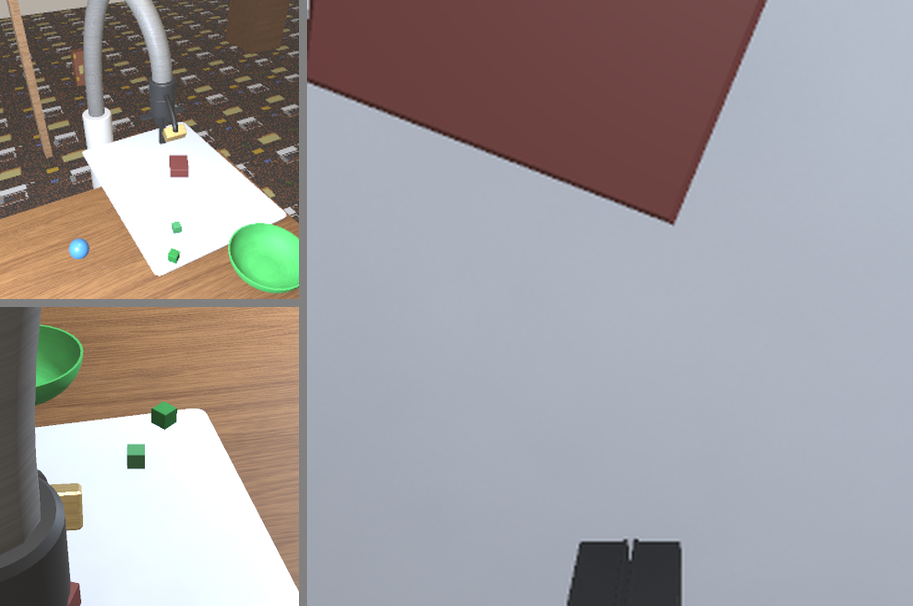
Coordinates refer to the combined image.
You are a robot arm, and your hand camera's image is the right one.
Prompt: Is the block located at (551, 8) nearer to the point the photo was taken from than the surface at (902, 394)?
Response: yes

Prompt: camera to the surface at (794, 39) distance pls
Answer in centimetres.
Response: about 9.7 cm

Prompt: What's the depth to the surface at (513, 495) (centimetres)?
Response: about 14.4 cm

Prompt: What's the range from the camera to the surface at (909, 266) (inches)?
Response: about 4.3 in

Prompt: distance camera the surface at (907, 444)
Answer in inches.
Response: about 4.9 in

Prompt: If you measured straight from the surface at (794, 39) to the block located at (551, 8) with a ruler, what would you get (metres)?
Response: about 0.038 m

